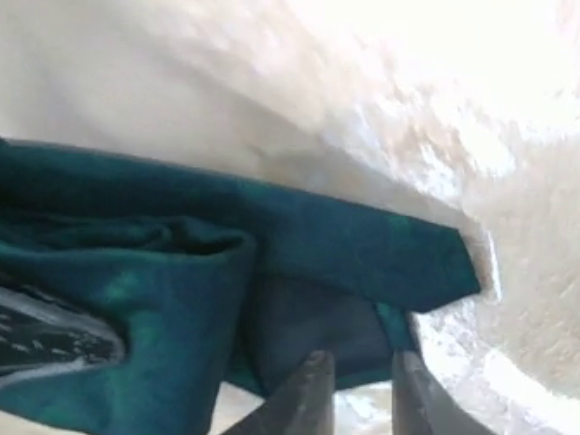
additional distance pixel (277, 273) beyond pixel (183, 334) = 3.7 centimetres
camera-to-pixel (468, 318) distance = 21.8 centimetres
depth at pixel (377, 230) = 21.4 centimetres
dist pixel (183, 334) to pixel (192, 90) = 11.5 centimetres
distance between pixel (277, 273) and pixel (468, 318) = 6.5 centimetres
